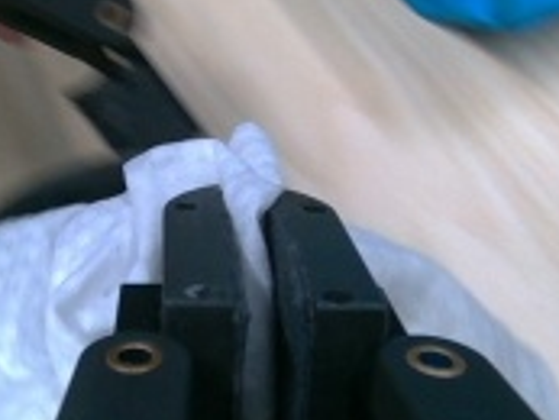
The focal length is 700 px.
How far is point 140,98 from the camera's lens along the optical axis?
13.0 cm

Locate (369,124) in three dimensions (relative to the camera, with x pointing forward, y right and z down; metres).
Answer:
(0.169, 0.020, -0.020)

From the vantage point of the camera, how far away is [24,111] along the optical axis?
0.561 feet

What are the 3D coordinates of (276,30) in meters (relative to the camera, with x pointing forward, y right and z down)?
(0.184, -0.001, -0.047)

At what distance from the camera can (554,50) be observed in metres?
0.18

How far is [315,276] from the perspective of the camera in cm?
7.8

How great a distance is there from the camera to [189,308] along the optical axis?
0.07 meters

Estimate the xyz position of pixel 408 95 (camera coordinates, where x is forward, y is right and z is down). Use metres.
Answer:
(0.173, 0.030, -0.027)

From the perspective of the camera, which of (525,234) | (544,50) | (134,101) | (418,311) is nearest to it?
(418,311)

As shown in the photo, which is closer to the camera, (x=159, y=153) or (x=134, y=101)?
(x=159, y=153)

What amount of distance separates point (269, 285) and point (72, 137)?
0.313 ft

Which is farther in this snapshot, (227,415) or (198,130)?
(198,130)

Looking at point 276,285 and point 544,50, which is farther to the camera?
point 544,50

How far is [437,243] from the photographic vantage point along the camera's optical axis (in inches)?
6.06

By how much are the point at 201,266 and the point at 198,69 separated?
110 millimetres

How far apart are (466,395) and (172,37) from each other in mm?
140

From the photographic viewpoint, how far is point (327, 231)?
0.09 metres

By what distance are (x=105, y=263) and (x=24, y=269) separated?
0.01 metres

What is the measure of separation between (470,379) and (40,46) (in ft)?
0.50

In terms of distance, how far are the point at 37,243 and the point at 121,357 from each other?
0.03 metres

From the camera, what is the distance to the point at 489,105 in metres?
0.17

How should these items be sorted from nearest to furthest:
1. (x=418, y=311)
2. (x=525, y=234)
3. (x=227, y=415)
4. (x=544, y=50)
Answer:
(x=227, y=415), (x=418, y=311), (x=525, y=234), (x=544, y=50)

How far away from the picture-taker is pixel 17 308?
87 millimetres
